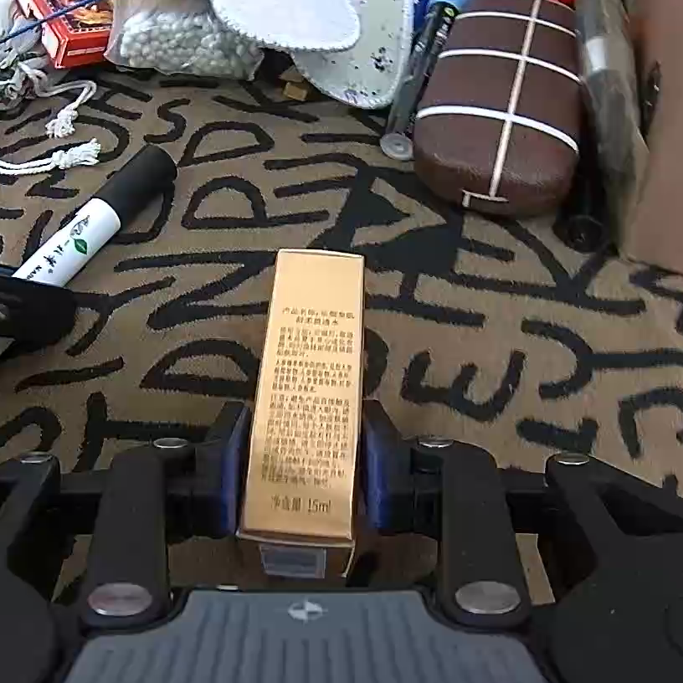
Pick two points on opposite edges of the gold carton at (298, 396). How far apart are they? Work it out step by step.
True span ≈ 2.0 cm
Opposite edges: (255, 392), (362, 403)
Span in pixels = √((362 − 255)² + (403 − 392)²) = 108 px
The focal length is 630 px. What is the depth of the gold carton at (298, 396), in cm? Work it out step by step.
Depth = focal length × true span ÷ span in pixels = 630 × 2.0 ÷ 108 = 11.7 cm
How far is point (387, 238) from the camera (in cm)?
21.8
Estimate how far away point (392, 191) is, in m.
0.235
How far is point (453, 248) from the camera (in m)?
0.212
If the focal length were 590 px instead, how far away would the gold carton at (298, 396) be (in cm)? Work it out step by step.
Depth = focal length × true span ÷ span in pixels = 590 × 2.0 ÷ 108 = 10.9 cm
